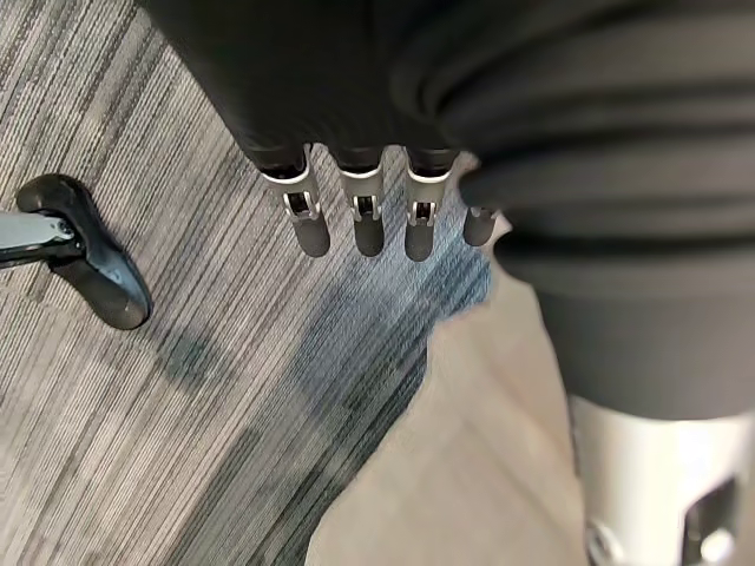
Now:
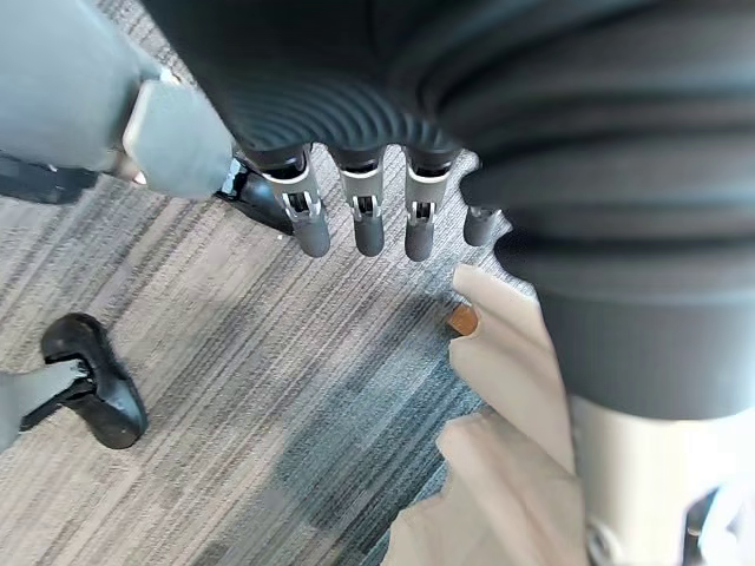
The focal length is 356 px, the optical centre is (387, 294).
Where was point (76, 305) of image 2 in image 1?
[48, 166]
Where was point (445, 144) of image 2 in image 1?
on the gripper
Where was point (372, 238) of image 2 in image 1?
on the gripper
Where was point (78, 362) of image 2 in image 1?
[60, 222]
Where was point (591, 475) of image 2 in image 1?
on the gripper
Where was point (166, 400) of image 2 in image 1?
[169, 274]
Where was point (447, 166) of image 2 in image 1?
on the gripper
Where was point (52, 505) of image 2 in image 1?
[71, 398]
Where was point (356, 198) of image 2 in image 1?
on the gripper
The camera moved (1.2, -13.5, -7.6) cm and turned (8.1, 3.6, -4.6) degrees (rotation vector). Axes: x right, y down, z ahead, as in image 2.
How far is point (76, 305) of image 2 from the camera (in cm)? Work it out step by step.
Same point in image 1: (48, 166)
Lens distortion: small
Without the rotation = (48, 166) rotated by (-8.1, -3.6, 4.6) degrees = (30, 187)
Parallax in y = 187 - 305 = -118 px
Pixels from centre = 187 - 294 = -107 px
Depth = (focal length * move down - pixels from centre * move ahead) / parallax = (356 * (-13.5) - (-107) * (-7.6)) / (-118) = (-4806 - 813.2) / (-118) = -5619.2 / (-118) = 47.6 cm
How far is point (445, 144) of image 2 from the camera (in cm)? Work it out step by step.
Same point in image 1: it moves with the camera, so can't triangulate
Depth by eye: about 10.2 cm
